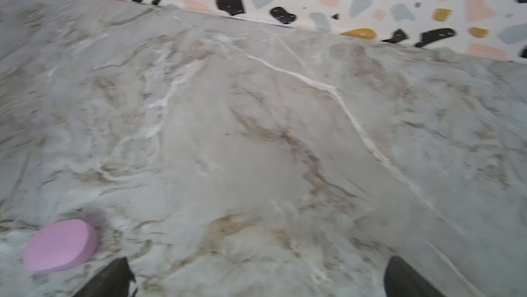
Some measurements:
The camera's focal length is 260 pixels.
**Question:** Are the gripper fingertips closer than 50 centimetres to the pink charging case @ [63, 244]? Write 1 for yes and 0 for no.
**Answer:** 1

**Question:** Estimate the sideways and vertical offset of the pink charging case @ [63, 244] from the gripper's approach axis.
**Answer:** 18.8 centimetres left; 12.8 centimetres down

